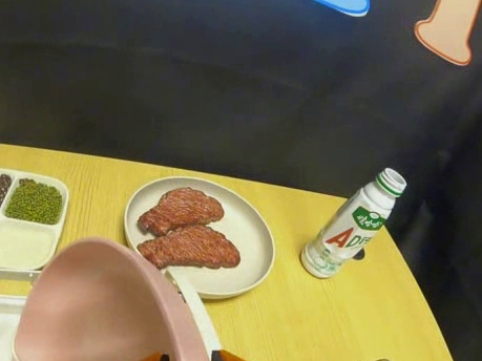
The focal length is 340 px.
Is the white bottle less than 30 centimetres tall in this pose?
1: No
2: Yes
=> 2: Yes
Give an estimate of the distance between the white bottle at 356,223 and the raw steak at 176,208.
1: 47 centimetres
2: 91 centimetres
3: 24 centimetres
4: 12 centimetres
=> 3: 24 centimetres
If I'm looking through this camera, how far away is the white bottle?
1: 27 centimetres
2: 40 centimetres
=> 2: 40 centimetres
